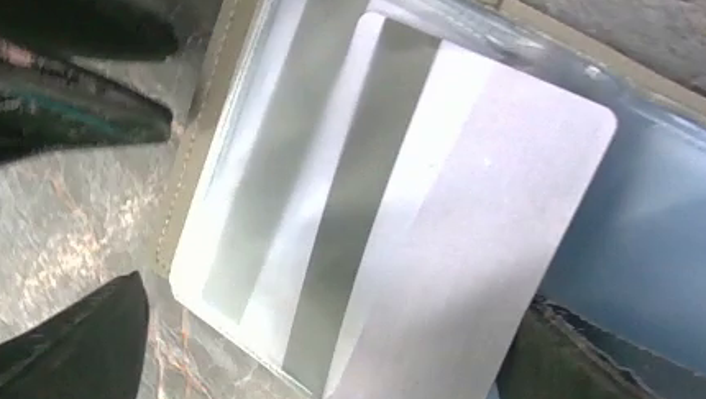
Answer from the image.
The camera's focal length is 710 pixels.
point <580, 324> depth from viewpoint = 5.0 inches
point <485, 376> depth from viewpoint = 5.4 inches
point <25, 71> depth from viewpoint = 5.3 inches
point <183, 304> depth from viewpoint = 7.0 inches
